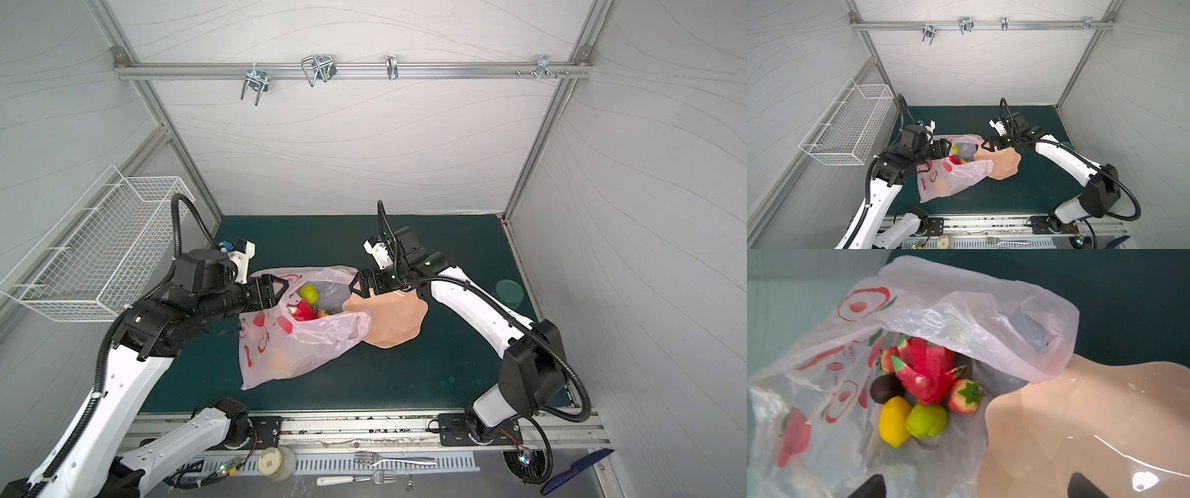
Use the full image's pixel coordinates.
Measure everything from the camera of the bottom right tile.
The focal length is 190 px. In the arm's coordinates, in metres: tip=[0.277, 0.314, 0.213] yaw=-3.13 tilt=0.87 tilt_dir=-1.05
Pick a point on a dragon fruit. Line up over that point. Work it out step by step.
Dragon fruit: pixel (928, 372)
Where the gripper would land: (1039, 452)
Offset right in the picture ≈ -0.138 m
Offset up in the picture ≈ 0.107 m
Picture right, in the arm's axes = (cos(yaw), sin(yaw)) = (cos(-3.13), sin(-3.13)) = (-1.000, -0.012)
Picture up, in the arm's axes = (-sin(yaw), cos(yaw)) = (0.012, -1.000)
Move = offset right · picture right + offset up · picture up = -0.138 · (-1.000, -0.012) + 0.107 · (0.012, -1.000) = (0.139, -0.105) m
Target = tip + move = (0.277, 0.314) + (0.139, -0.105) = (0.416, 0.209) m
Distance to move = √(0.139² + (-0.105)²) = 0.174 m
Lined up already (within 0.02 m)? 0.174 ≥ 0.02, so no
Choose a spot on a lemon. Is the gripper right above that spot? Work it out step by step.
Lemon: pixel (893, 421)
Where the gripper would land: (1039, 452)
Offset right in the picture ≈ -0.242 m
Offset up in the picture ≈ 0.043 m
Picture right, in the arm's axes = (cos(yaw), sin(yaw)) = (cos(-3.13), sin(-3.13)) = (-1.000, -0.012)
Picture up, in the arm's axes = (-sin(yaw), cos(yaw)) = (0.012, -1.000)
Move = offset right · picture right + offset up · picture up = -0.242 · (-1.000, -0.012) + 0.043 · (0.012, -1.000) = (0.243, -0.040) m
Target = tip + move = (0.277, 0.314) + (0.243, -0.040) = (0.520, 0.274) m
Distance to move = √(0.243² + (-0.040)²) = 0.246 m
Lined up (within 0.02 m)? 0.246 ≥ 0.02, so no
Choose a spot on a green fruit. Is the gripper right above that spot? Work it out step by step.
Green fruit: pixel (927, 420)
Where the gripper would land: (1039, 452)
Offset right in the picture ≈ -0.162 m
Offset up in the picture ≈ 0.042 m
Picture right, in the arm's axes = (cos(yaw), sin(yaw)) = (cos(-3.13), sin(-3.13)) = (-1.000, -0.012)
Picture up, in the arm's axes = (-sin(yaw), cos(yaw)) = (0.012, -1.000)
Move = offset right · picture right + offset up · picture up = -0.162 · (-1.000, -0.012) + 0.042 · (0.012, -1.000) = (0.163, -0.040) m
Target = tip + move = (0.277, 0.314) + (0.163, -0.040) = (0.440, 0.274) m
Distance to move = √(0.163² + (-0.040)²) = 0.168 m
Lined up (within 0.02 m)? 0.168 ≥ 0.02, so no
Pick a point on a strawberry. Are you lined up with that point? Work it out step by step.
Strawberry: pixel (964, 396)
Where the gripper would land: (1039, 452)
Offset right in the picture ≈ -0.093 m
Offset up in the picture ≈ 0.072 m
Picture right, in the arm's axes = (cos(yaw), sin(yaw)) = (cos(-3.13), sin(-3.13)) = (-1.000, -0.012)
Picture up, in the arm's axes = (-sin(yaw), cos(yaw)) = (0.012, -1.000)
Move = offset right · picture right + offset up · picture up = -0.093 · (-1.000, -0.012) + 0.072 · (0.012, -1.000) = (0.094, -0.071) m
Target = tip + move = (0.277, 0.314) + (0.094, -0.071) = (0.371, 0.243) m
Distance to move = √(0.094² + (-0.071)²) = 0.118 m
Lined up (within 0.02 m)? 0.118 ≥ 0.02, so no
